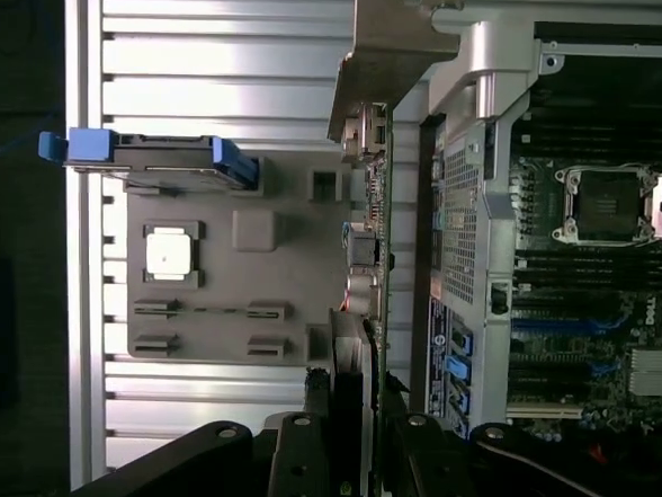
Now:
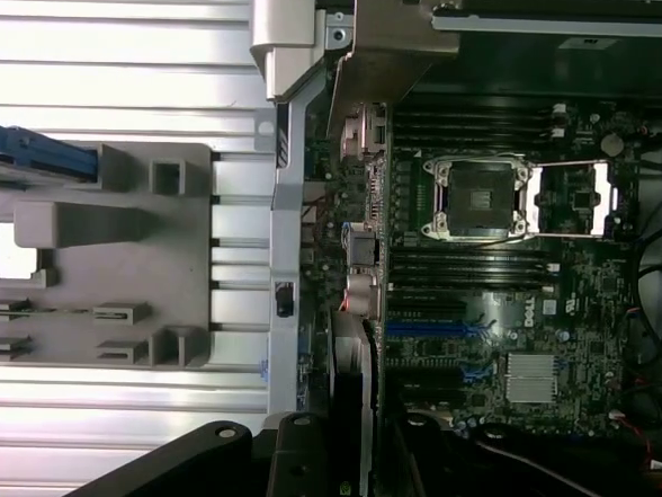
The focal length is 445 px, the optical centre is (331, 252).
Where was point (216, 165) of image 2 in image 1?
[354, 172]
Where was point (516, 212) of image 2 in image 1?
[640, 218]
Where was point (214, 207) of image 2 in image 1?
[352, 213]
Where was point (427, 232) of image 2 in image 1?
[557, 236]
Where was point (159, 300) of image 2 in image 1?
[299, 300]
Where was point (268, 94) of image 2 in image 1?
[481, 113]
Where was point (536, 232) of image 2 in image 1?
[661, 237]
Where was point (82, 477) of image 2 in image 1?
hidden
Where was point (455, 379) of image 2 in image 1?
[581, 373]
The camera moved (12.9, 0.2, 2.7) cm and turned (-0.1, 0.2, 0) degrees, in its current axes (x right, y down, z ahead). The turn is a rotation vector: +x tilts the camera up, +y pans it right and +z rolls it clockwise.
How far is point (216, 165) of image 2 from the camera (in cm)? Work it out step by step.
In image 1: (354, 172)
Lens distortion: small
Without the rotation = (354, 172) rotated by (0.1, -0.2, 0) degrees = (352, 171)
Parallax in x = 352 - 216 = 136 px
Pixels from centre = 352 - 331 = 21 px
Depth = (focal length * move right - pixels from centre * move ahead) / parallax = (445 * 12.9 - 21 * 2.7) / 136 = (5740.5 - 56.7) / 136 = 5683.8 / 136 = 41.8 cm
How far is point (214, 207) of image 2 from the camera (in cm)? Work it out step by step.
In image 1: (352, 213)
Lens distortion: small
Without the rotation = (352, 213) rotated by (0.1, -0.2, 0) degrees = (350, 212)
Parallax in x = 350 - 214 = 136 px
Pixels from centre = 350 - 331 = 19 px
Depth = (focal length * move right - pixels from centre * move ahead) / parallax = (445 * 12.9 - 19 * 2.7) / 136 = (5740.5 - 51.3) / 136 = 5689.2 / 136 = 41.8 cm
